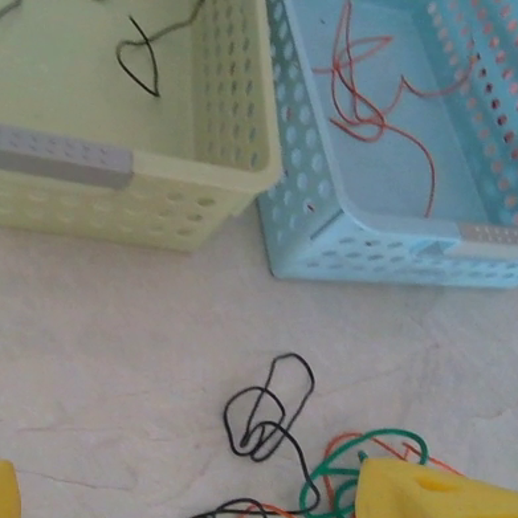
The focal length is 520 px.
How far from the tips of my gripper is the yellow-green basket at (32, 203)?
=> 17.4cm.
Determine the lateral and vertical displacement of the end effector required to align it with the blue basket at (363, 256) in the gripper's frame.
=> 9.5cm to the right; 3.1cm down.
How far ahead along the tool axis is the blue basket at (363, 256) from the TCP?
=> 18.5cm.
